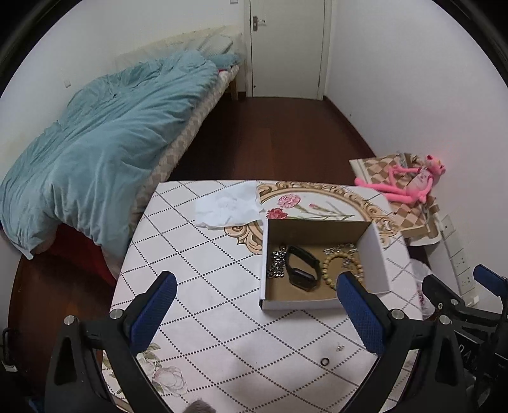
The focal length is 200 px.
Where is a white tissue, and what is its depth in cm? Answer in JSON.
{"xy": [235, 205], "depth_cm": 37.1}
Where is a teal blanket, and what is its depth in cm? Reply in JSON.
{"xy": [110, 158], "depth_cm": 29.7}
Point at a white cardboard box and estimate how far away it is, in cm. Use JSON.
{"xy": [313, 235], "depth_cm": 30.2}
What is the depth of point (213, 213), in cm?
36.3
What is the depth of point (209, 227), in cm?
34.9
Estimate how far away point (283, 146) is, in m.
1.299
